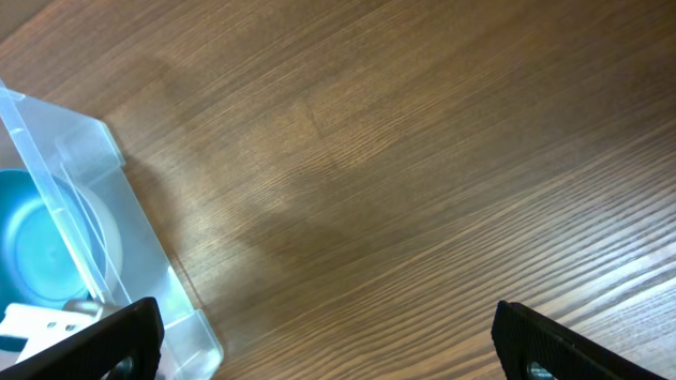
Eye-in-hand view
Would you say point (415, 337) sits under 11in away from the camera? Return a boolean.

false

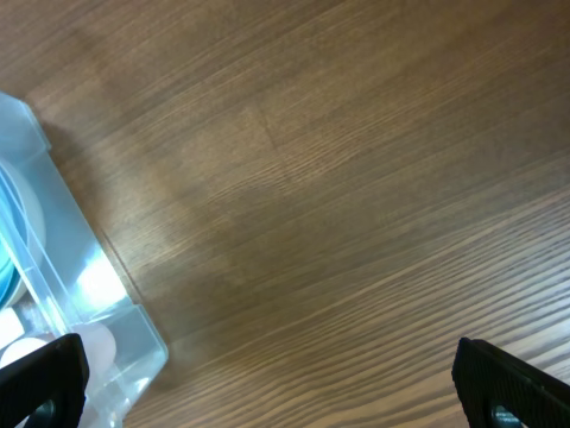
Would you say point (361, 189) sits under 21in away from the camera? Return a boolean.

true

